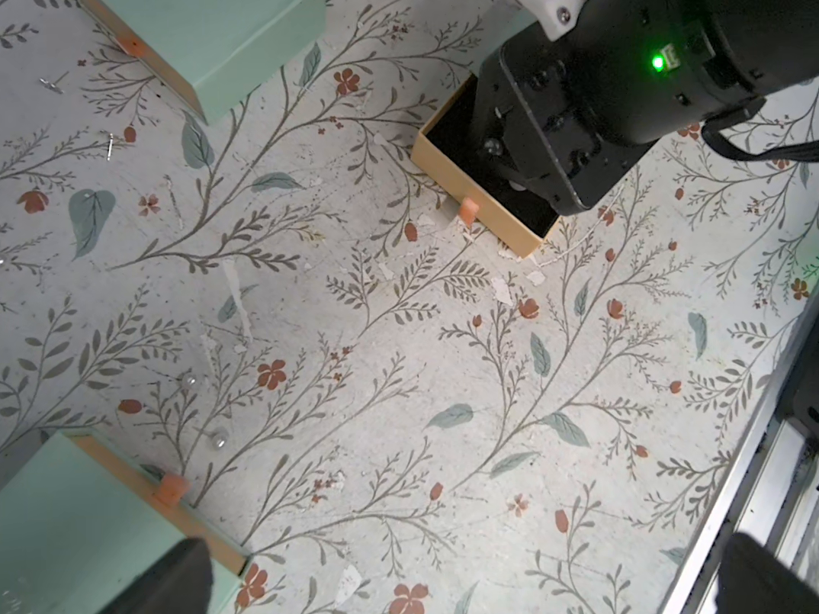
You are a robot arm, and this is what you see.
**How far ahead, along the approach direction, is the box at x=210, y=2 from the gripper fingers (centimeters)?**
Approximately 22.2 cm.

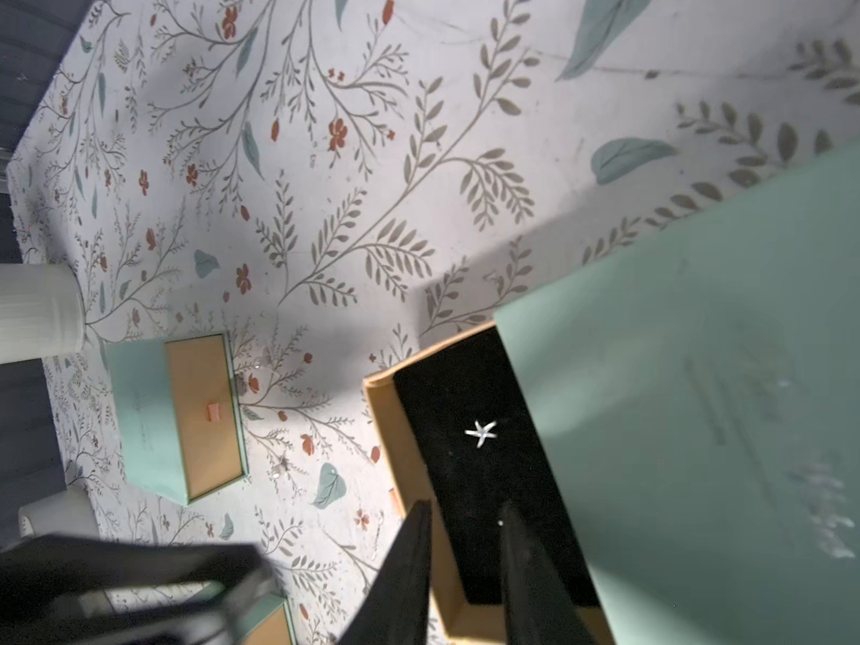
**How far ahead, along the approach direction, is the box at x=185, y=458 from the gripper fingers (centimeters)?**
Approximately 8.9 cm.

